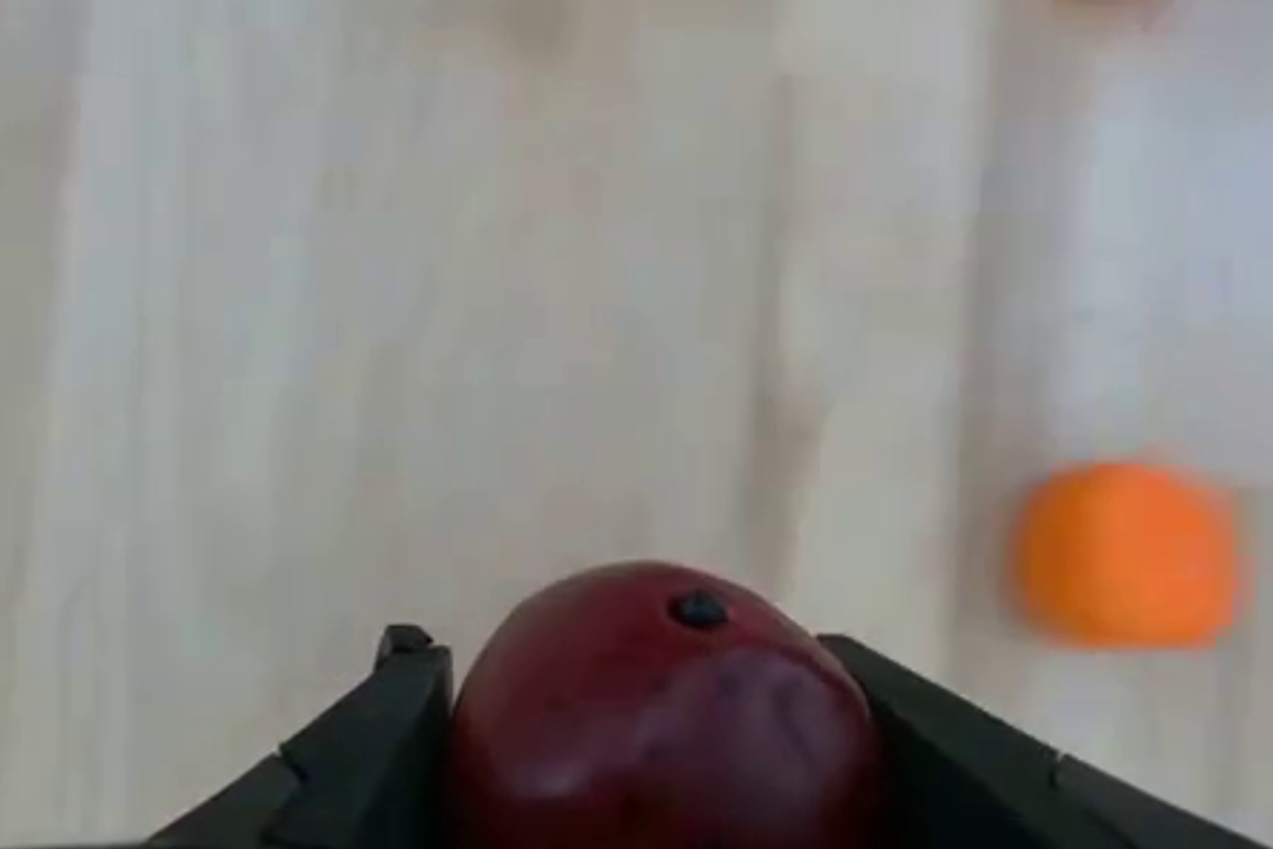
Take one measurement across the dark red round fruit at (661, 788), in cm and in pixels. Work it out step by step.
Physical size ≈ 3.7 cm
Edges: (445, 788), (881, 788)
Apparent size = 881 - 445 = 436 px
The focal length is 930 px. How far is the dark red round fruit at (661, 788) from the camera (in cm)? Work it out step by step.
Depth = focal length × physical size / apparent size = 930 × 3.7 / 436 = 7.9 cm
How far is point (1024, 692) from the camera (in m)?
0.200
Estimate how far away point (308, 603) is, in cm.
17.7
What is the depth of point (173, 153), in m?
0.175
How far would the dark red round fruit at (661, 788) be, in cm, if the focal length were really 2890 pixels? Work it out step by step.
Depth = focal length × physical size / apparent size = 2890 × 3.7 / 436 = 24.5 cm
